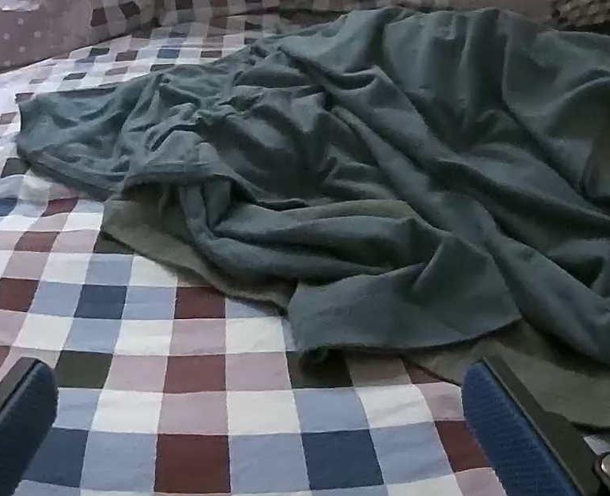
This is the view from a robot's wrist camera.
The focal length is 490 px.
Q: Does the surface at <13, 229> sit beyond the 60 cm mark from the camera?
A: No
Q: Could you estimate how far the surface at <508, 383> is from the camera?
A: Approx. 9.6 cm
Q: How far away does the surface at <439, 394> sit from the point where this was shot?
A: Approx. 18.6 cm
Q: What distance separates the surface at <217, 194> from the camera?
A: Approx. 26.9 cm
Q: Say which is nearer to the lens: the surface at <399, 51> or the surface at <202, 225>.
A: The surface at <202, 225>
